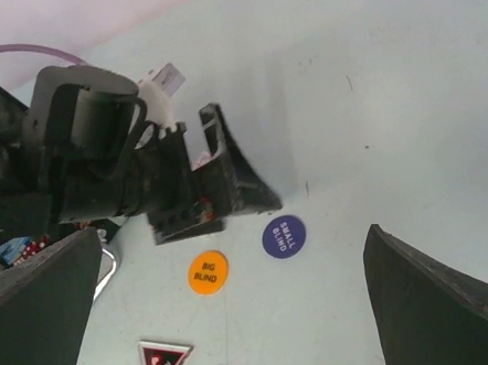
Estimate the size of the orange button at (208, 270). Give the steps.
True span: about 4.6 cm
Edge pixels: (208, 251), (208, 293)
Span in pixels = 293 - 251 = 42 px
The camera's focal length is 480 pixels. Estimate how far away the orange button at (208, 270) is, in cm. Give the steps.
Depth = focal length * true span / span in pixels = 480 * 4.6 / 42 = 52.6 cm
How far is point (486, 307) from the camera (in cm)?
8.7
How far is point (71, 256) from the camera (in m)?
0.123
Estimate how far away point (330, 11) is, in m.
0.625
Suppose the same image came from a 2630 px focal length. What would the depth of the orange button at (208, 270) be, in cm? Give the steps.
Depth = focal length * true span / span in pixels = 2630 * 4.6 / 42 = 288.0 cm
